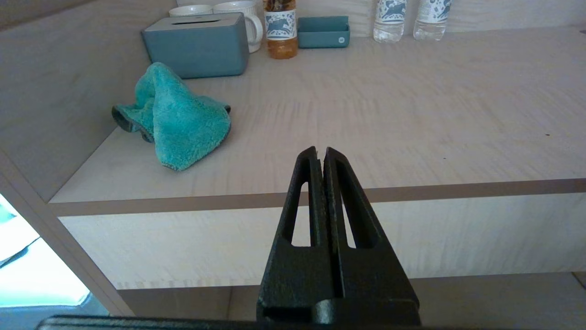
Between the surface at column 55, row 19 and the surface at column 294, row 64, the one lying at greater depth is the surface at column 294, row 64.
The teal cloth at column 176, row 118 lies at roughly 34.9 cm from the camera.
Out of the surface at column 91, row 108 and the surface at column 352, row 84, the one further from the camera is the surface at column 352, row 84.
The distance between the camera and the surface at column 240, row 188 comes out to 31.4 cm.
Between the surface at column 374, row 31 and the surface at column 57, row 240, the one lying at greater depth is the surface at column 374, row 31.
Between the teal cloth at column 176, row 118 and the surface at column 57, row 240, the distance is 19.1 cm.
